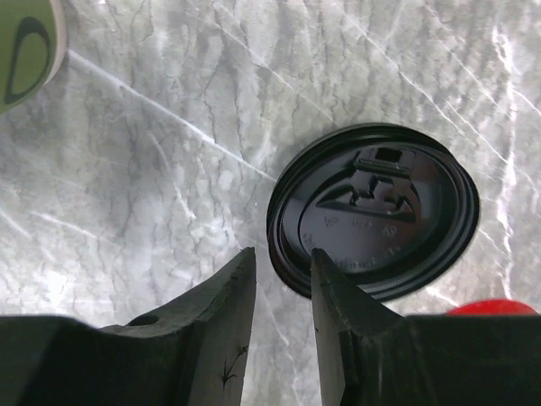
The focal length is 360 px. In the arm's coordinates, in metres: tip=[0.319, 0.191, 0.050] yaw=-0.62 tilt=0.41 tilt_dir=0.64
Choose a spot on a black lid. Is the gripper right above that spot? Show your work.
Black lid: at (378, 212)
Going straight down, the gripper lands at: (278, 235)
Error right in the picture ≈ 0.047 m
Error up in the picture ≈ 0.009 m
Picture right, in the arm's axes = (cos(yaw), sin(yaw)) = (cos(-0.62), sin(-0.62)) = (0.814, -0.581)
Picture up, in the arm's axes = (-sin(yaw), cos(yaw)) = (0.581, 0.814)
Move = error right × picture right + error up × picture up = 0.047 × (0.814, -0.581) + 0.009 × (0.581, 0.814) = (0.043, -0.020) m
Target = tip + move = (0.319, 0.191) + (0.043, -0.020) = (0.362, 0.171) m
Distance to move = √(0.043² + (-0.020)²) = 0.047 m
Lined up (within 0.02 m)? 0.047 ≥ 0.02, so no
